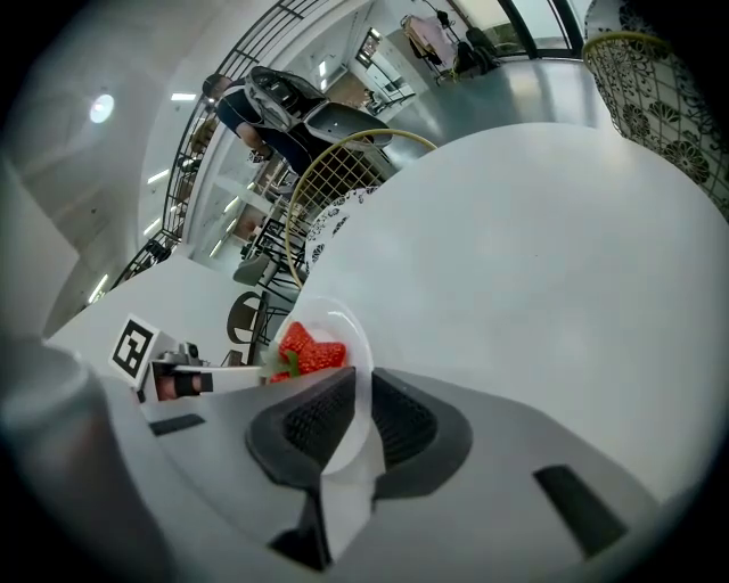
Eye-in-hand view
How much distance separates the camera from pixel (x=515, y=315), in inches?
Roughly 3.9 inches
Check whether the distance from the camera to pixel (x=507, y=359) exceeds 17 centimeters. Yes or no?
No
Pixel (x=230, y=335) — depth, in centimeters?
Roughly 151.0 centimeters
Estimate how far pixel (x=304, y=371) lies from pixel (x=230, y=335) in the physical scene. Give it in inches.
Roughly 77.6 inches
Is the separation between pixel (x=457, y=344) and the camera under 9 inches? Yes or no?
Yes
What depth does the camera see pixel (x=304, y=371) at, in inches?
Roughly 5.1 inches
